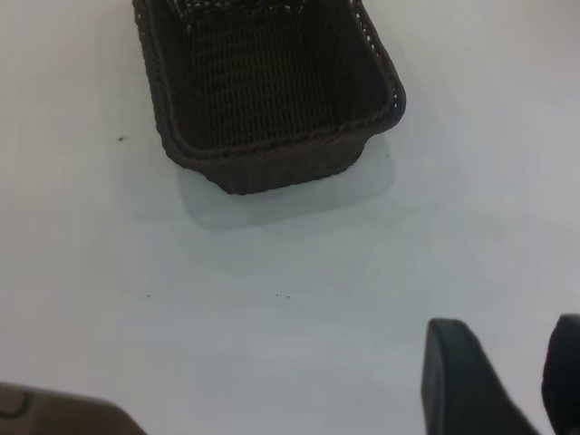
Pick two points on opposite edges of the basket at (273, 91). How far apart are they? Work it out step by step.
Real size ~ 20.0 cm
Opposite edges: (152, 96), (404, 96)
Size in pixels = 404 - 152 = 252 px
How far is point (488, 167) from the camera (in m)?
0.537
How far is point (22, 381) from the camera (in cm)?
42.8
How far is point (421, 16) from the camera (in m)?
0.650
